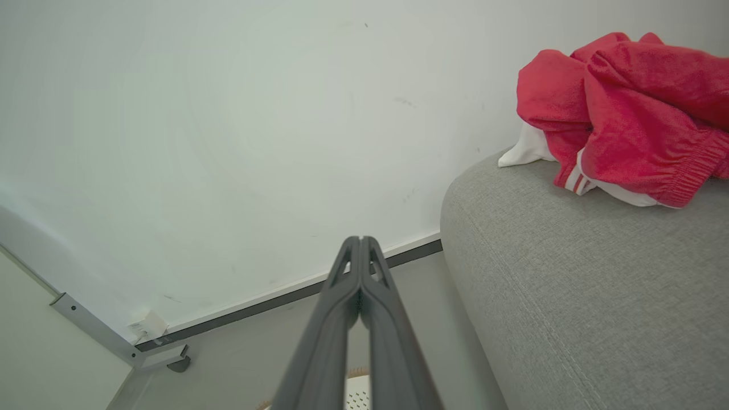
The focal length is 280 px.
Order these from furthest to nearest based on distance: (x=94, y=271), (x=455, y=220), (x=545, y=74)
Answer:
(x=94, y=271) → (x=455, y=220) → (x=545, y=74)

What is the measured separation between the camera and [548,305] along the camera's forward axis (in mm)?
233

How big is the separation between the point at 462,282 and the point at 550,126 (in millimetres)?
219

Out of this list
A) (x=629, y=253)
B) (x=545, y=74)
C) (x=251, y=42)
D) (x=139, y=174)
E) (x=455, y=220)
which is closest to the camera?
(x=629, y=253)

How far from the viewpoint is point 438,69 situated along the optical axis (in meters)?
0.593

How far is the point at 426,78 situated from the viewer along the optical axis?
60.3 cm

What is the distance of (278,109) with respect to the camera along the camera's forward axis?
63.2 centimetres

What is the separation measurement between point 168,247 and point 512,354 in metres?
0.913

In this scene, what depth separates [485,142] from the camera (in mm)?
677

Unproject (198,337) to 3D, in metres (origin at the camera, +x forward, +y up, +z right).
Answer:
(1.004, -0.405, -0.591)

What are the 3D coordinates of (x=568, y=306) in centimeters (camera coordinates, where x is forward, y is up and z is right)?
(22.0, -6.5, 16.9)

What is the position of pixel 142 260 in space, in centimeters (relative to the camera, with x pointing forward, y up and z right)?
(84.6, -10.5, -67.3)

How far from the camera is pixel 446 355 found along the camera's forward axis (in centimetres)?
58.2

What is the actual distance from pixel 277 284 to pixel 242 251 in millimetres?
157

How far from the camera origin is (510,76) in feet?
1.962

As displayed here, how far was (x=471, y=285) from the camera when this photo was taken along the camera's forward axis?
0.350 meters

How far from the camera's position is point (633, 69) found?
20.7cm

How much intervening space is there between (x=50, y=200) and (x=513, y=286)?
3.678ft

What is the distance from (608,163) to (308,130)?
57.4cm

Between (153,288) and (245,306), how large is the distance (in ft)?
0.987

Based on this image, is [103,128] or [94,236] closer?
[103,128]

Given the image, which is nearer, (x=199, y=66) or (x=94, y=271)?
(x=199, y=66)

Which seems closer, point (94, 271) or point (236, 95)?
point (236, 95)
